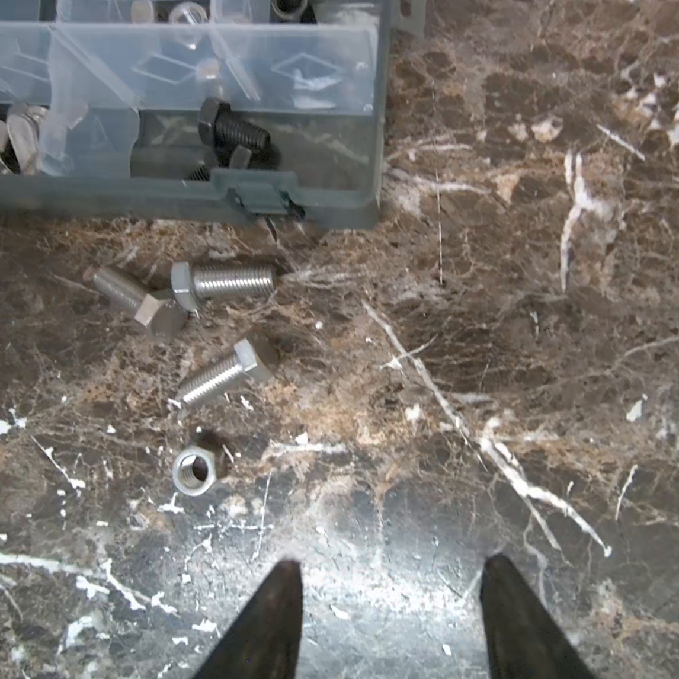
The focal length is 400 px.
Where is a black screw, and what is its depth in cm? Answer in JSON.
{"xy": [221, 127], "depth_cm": 21.2}
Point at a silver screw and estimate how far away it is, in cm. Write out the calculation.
Position in the image: (253, 359)
Opposite edges: (183, 408), (273, 348)
Size in pixels = √((273 − 183)² + (408 − 348)²) = 108 px
Physical size ≈ 5.7 cm
Distance from the camera = focal length × physical size / size in pixels = 400 × 5.7 / 108 = 21.1 cm
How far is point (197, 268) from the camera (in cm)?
20.9
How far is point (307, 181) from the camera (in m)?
0.225
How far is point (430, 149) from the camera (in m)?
0.222
